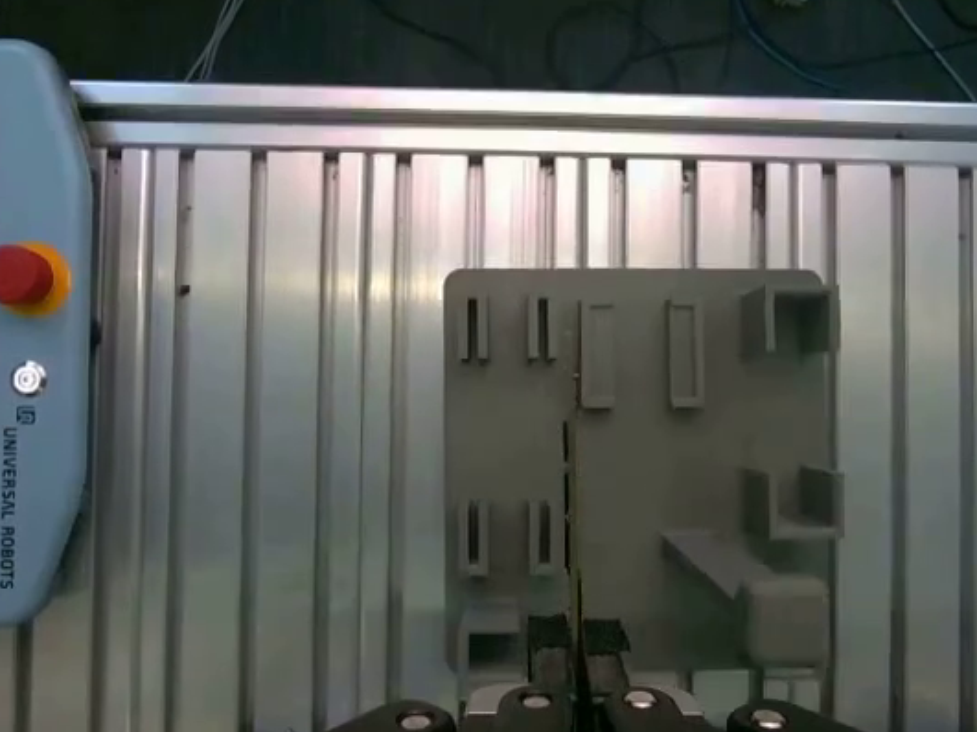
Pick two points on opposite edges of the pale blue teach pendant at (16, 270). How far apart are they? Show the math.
Physical size ≈ 29.0 cm
Edge pixels: (16, 41), (16, 622)
Size in the image = 622 - 41 = 581 px
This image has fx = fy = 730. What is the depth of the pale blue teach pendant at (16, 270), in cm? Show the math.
Depth = focal length · physical size / size in the image = 730 · 29.0 / 581 = 36.4 cm
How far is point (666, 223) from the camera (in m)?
0.405
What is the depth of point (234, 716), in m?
0.386
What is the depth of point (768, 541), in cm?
35.7
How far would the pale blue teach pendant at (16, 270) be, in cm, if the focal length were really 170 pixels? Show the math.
Depth = focal length · physical size / size in the image = 170 · 29.0 / 581 = 8.5 cm
